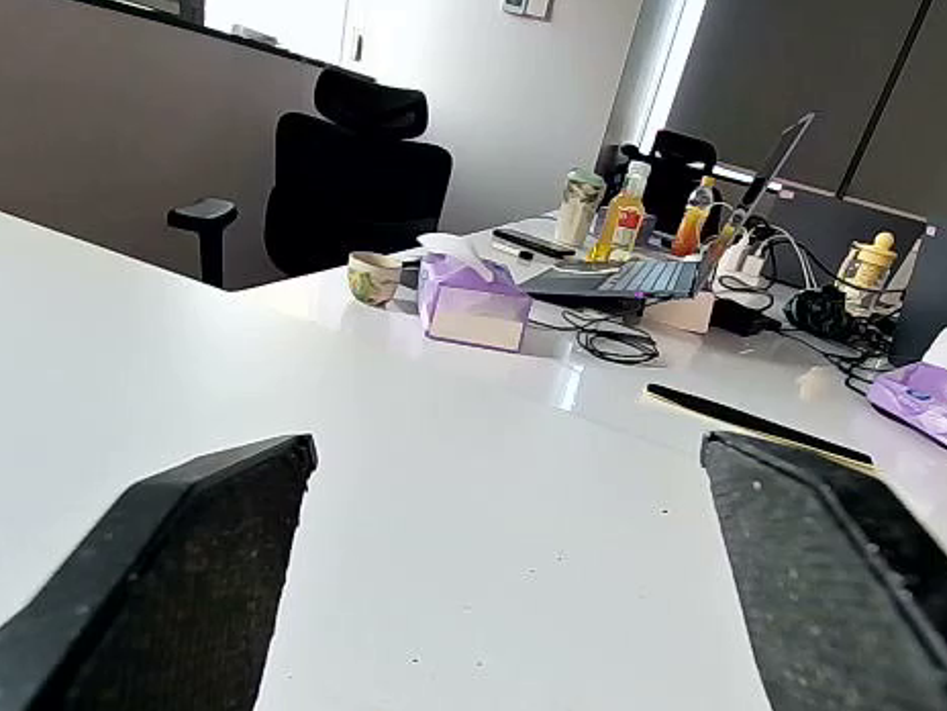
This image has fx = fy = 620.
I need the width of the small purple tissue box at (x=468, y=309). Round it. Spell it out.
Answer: Seven centimetres
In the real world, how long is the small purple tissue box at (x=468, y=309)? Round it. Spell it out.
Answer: Eleven centimetres
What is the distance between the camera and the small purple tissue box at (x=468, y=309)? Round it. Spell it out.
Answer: Fifty-nine centimetres
